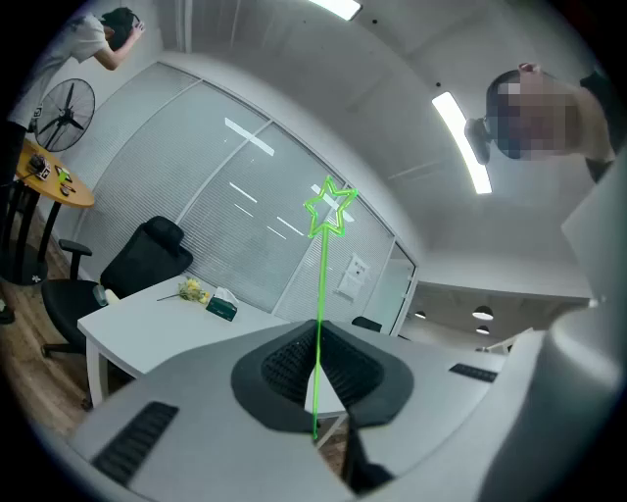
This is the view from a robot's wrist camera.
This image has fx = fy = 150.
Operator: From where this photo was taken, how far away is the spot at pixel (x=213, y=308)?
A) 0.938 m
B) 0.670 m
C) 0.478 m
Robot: B)
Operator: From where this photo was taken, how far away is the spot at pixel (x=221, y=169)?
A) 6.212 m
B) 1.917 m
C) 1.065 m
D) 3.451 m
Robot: C)
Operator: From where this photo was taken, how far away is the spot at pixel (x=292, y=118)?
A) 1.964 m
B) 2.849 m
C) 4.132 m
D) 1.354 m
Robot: D)
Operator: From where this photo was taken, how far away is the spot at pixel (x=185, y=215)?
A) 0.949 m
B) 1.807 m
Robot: A)
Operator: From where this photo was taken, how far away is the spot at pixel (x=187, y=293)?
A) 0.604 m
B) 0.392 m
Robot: A)
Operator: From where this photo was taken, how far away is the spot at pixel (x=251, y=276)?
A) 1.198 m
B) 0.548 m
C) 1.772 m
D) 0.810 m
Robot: A)
